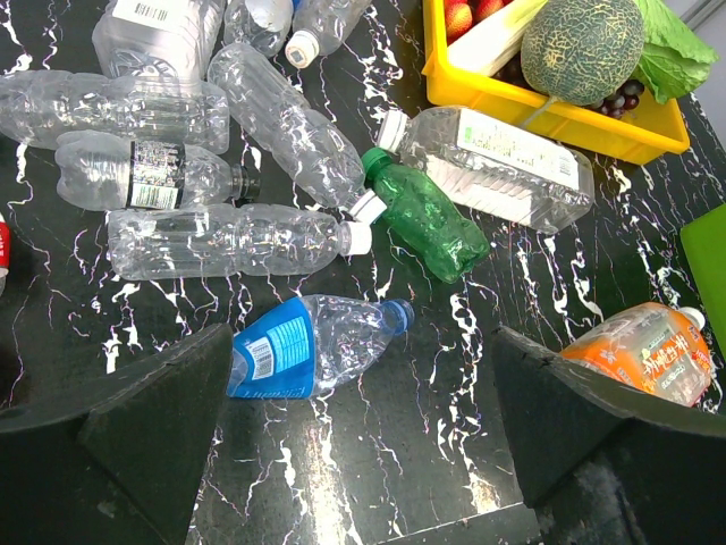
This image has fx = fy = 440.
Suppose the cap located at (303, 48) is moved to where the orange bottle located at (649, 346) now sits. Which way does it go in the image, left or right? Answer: right
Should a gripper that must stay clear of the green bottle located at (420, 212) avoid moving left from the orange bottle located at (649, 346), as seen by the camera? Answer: yes
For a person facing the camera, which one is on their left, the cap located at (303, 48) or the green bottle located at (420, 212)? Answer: the green bottle
